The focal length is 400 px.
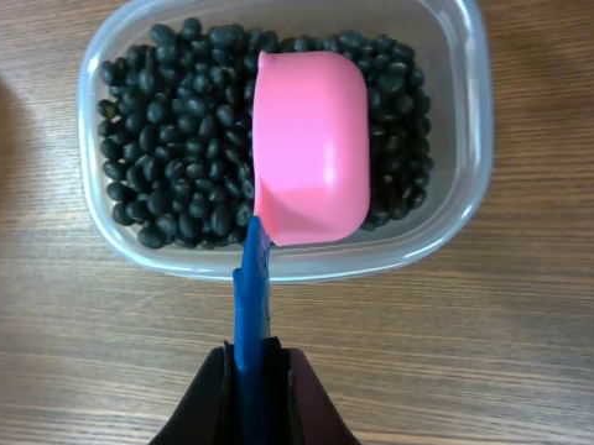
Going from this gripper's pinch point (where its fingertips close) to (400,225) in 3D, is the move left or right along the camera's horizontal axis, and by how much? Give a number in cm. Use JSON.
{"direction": "right", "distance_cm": 5.3}

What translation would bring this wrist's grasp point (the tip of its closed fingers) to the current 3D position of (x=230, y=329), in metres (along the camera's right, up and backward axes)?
(-0.030, -0.028, -0.139)

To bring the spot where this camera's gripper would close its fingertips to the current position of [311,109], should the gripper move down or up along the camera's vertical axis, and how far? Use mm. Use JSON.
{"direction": "up", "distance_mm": 71}

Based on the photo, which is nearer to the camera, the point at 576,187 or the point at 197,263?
the point at 197,263

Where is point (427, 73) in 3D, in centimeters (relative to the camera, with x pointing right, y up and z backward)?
(5.6, 6.4, -17.8)

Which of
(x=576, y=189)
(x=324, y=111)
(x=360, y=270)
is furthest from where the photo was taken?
(x=576, y=189)

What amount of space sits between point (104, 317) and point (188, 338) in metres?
0.058

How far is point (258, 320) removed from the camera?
0.084 m

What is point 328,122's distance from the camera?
0.424ft

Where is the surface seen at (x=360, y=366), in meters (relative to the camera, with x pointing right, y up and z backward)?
(0.034, -0.079, -0.224)

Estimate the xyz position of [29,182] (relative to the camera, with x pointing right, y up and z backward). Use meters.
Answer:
(-0.176, 0.027, -0.247)

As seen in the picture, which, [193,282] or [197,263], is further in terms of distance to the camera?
[193,282]

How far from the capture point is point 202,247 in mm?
166

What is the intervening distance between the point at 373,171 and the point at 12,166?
0.759 ft

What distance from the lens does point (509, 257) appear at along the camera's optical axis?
213 millimetres

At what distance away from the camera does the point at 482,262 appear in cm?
21.5

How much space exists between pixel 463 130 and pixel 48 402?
289 mm

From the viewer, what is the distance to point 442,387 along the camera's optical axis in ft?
0.719

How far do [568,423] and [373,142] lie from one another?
172mm

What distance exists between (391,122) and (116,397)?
0.228 metres

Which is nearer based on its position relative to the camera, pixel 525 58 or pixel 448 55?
pixel 448 55

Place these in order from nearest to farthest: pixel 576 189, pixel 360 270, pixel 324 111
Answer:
pixel 324 111 < pixel 360 270 < pixel 576 189

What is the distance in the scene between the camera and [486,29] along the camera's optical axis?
0.211 meters

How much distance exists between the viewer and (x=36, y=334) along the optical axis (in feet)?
0.819

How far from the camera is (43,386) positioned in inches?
9.85

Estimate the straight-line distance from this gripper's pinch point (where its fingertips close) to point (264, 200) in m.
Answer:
0.056

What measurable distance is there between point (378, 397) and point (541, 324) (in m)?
0.091
